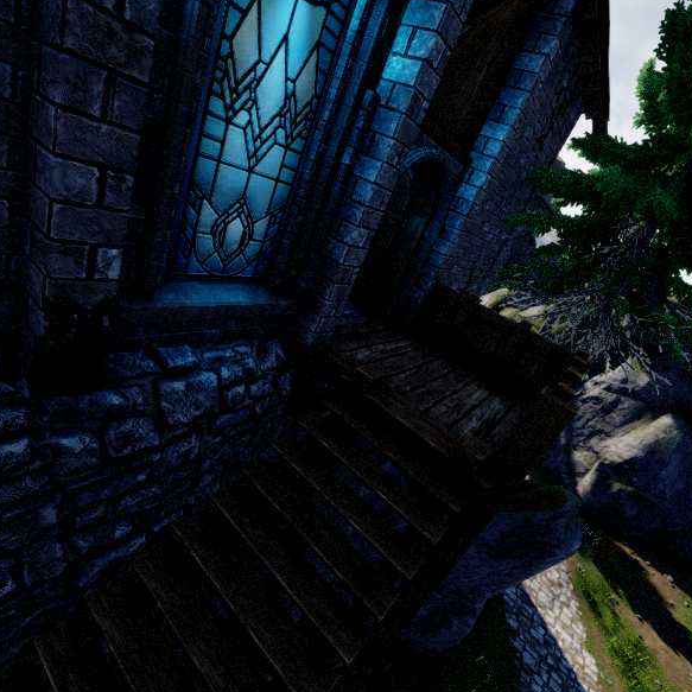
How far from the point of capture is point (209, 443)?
4.17m

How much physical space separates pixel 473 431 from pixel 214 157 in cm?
420

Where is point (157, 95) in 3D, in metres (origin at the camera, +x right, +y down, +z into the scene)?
(-1.31, -1.73, 2.62)

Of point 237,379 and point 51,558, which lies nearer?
point 51,558

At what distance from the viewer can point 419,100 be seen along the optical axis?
4.11m

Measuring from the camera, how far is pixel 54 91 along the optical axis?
195cm

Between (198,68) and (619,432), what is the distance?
2523 centimetres

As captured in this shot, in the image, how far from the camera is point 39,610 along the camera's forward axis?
331 centimetres

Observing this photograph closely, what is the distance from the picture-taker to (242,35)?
2908 millimetres

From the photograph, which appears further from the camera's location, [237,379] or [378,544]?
[237,379]

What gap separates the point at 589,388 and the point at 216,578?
25487 mm

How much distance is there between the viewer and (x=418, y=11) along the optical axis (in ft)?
12.5

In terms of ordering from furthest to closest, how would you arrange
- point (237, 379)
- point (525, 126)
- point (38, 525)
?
point (525, 126)
point (237, 379)
point (38, 525)

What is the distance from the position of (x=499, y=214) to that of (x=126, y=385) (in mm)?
8962

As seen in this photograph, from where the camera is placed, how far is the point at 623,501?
63.6 ft

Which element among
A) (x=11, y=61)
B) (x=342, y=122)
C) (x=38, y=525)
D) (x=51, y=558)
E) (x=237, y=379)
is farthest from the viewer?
(x=237, y=379)

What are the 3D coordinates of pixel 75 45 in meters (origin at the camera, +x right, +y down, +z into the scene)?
(-1.34, -1.48, 1.86)

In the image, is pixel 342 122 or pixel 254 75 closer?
pixel 254 75

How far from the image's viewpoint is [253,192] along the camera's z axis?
3729 mm

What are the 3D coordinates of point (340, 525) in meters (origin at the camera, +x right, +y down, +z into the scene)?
(-0.12, 3.26, 6.85)

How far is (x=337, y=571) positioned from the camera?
3182mm

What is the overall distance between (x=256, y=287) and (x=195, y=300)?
3.00 feet

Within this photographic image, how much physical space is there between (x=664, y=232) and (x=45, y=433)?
10.1m
